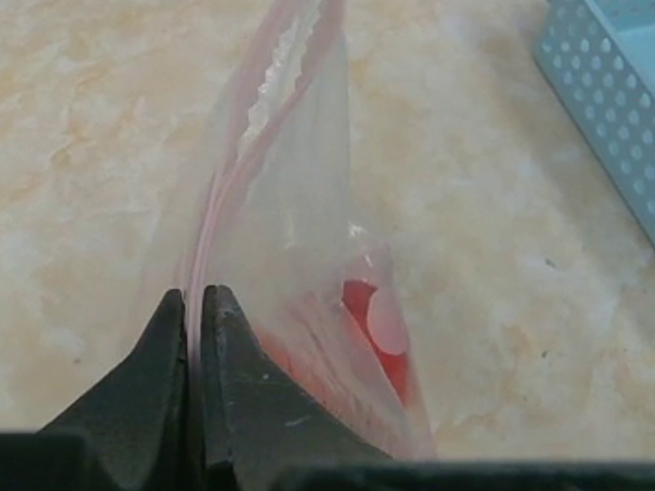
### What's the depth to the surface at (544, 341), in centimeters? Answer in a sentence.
Along the camera's viewing axis, the surface at (544, 341) is 48.5 cm out.

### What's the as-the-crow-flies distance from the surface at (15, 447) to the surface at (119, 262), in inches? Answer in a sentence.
The straight-line distance between the surface at (15, 447) and the surface at (119, 262) is 17.9 in.

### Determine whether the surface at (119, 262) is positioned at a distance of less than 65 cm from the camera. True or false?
True.

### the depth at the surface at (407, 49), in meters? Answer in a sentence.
From the lens, the surface at (407, 49) is about 0.584 m away.

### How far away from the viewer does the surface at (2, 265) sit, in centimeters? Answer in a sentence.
The distance from the camera to the surface at (2, 265) is 45.9 cm.

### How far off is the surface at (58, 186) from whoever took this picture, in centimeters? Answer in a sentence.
Measured from the camera, the surface at (58, 186) is 49.1 cm away.

